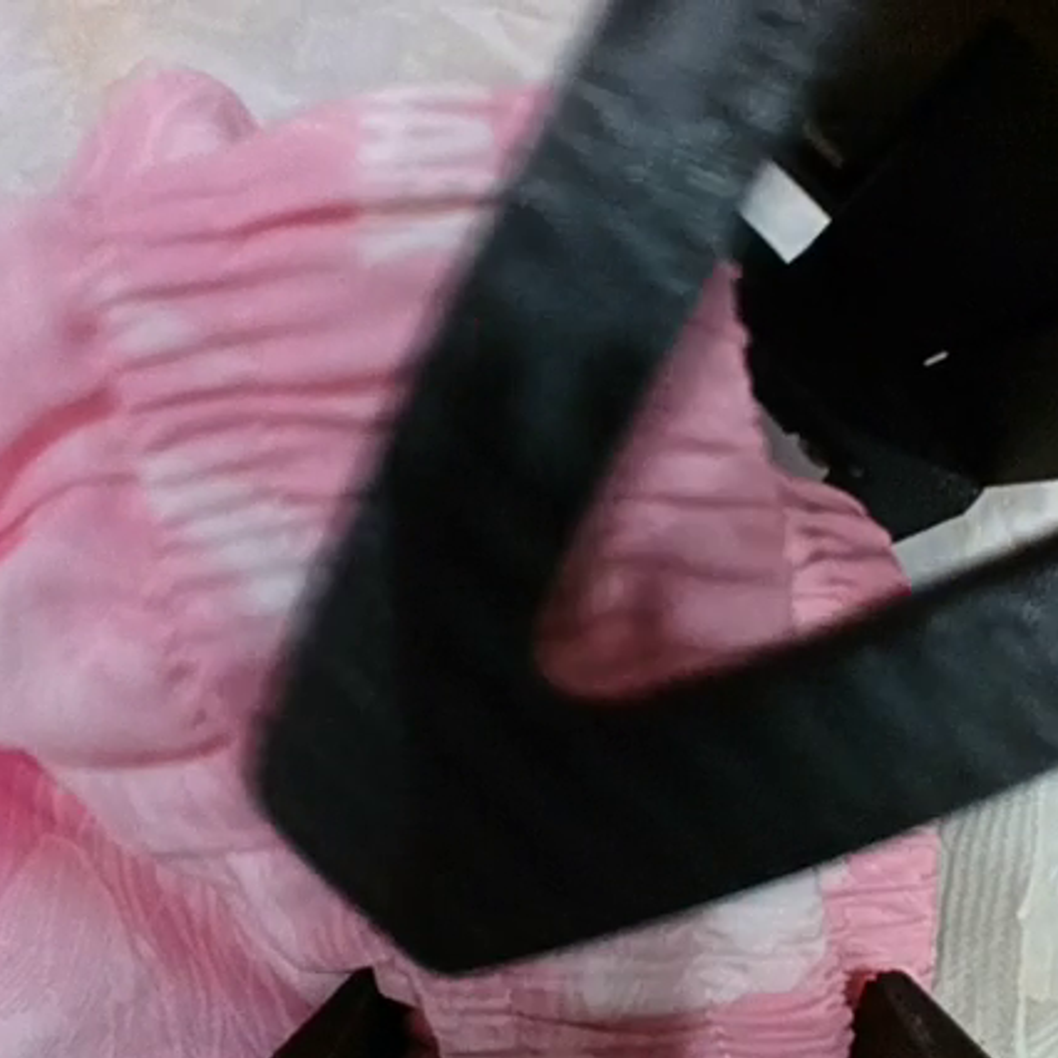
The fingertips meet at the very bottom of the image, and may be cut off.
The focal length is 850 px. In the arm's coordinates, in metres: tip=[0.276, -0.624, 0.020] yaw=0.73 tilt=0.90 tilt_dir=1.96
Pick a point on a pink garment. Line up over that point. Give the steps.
Pink garment: pixel (122, 378)
Spot straight below the gripper: (629, 1020)
Gap right in the picture ≈ -0.073 m
Gap up in the picture ≈ 0.073 m
Picture right, in the arm's axes = (cos(yaw), sin(yaw)) = (cos(0.73), sin(0.73)) = (0.745, 0.667)
Picture up, in the arm's axes = (-sin(yaw), cos(yaw)) = (-0.667, 0.745)
Move = gap right × picture right + gap up × picture up = -0.073 × (0.745, 0.667) + 0.073 × (-0.667, 0.745) = (-0.103, 0.006) m
New position = tip + move = (0.276, -0.624) + (-0.103, 0.006) = (0.173, -0.618) m
Distance to move = √((-0.103)² + 0.006²) = 0.103 m
Already lined up (within 0.02 m)? 0.103 ≥ 0.02, so no
